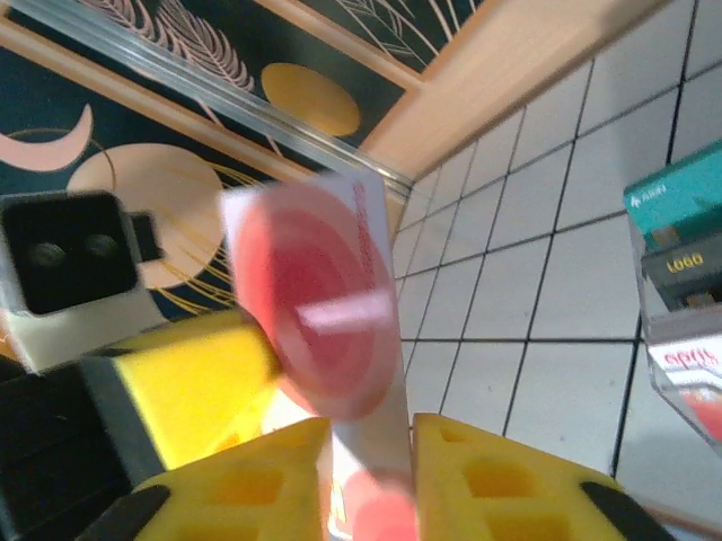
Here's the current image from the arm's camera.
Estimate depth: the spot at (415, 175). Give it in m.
0.853 m
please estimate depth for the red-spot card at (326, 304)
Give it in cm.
9.4 cm
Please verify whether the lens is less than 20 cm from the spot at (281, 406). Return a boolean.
True
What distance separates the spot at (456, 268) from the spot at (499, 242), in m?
0.077 m
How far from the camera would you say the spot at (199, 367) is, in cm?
11.0 cm
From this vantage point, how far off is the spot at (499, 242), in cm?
46.8 cm
